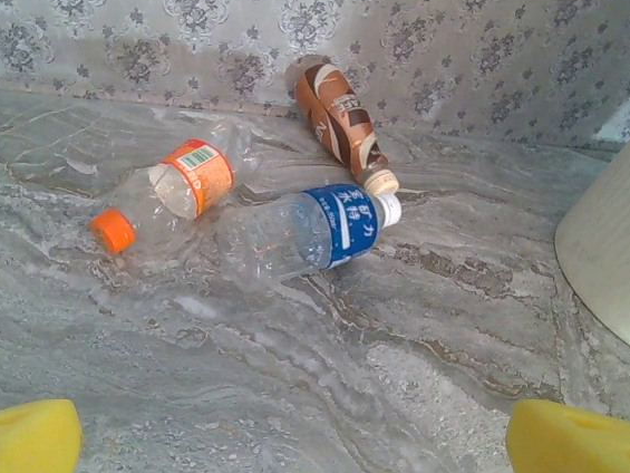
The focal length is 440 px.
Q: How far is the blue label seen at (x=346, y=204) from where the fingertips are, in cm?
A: 26.8cm
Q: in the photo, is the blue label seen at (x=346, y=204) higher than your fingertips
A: yes
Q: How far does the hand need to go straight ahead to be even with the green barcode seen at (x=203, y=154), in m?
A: 0.285m
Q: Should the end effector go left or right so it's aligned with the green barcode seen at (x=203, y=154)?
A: left
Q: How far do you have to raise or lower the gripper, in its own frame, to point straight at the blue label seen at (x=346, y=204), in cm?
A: down: 3.7cm
